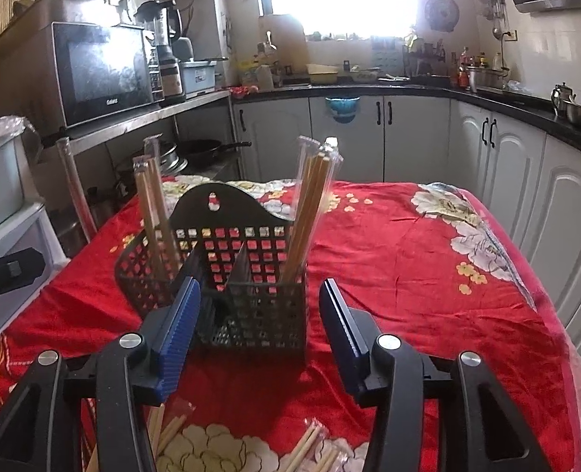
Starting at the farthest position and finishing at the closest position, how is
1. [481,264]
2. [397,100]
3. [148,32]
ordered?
1. [397,100]
2. [148,32]
3. [481,264]

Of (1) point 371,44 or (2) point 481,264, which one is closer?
(2) point 481,264

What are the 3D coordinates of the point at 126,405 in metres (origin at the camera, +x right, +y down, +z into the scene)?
(-0.036, 0.041, 0.051)

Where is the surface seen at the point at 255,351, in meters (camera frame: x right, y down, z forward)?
(-0.032, 0.117, 0.274)

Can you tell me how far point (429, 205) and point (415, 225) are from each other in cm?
7.8

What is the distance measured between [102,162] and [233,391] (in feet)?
3.559

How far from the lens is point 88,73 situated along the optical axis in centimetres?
47.9

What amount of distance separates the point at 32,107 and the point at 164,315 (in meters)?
0.707

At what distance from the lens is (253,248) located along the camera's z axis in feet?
0.944

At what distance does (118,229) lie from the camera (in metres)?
0.519

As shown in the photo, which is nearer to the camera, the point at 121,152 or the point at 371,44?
the point at 121,152

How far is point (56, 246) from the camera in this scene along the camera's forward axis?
1.626ft

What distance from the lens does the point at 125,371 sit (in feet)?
0.203

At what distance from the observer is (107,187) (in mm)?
991

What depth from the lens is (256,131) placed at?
1549 mm

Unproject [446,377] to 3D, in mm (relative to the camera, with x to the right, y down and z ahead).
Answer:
(47, 42, 70)

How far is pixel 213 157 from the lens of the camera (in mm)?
1354

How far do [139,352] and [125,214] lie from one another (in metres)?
0.584

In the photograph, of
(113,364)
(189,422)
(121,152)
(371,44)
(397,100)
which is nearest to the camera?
(113,364)

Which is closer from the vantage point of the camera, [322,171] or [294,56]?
[322,171]

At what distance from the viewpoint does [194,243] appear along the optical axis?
29.3 centimetres

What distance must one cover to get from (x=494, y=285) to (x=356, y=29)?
2.040 m

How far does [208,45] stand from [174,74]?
0.878 metres
